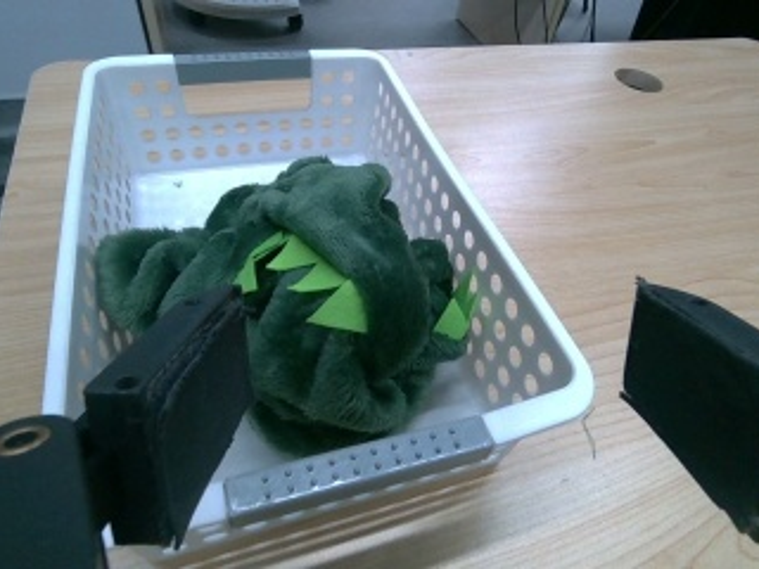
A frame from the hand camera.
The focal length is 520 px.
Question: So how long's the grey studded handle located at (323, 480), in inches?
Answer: It's 3 in long.

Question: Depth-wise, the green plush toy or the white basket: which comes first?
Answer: I'd say the green plush toy.

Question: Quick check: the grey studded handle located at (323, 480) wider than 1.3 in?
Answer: nope

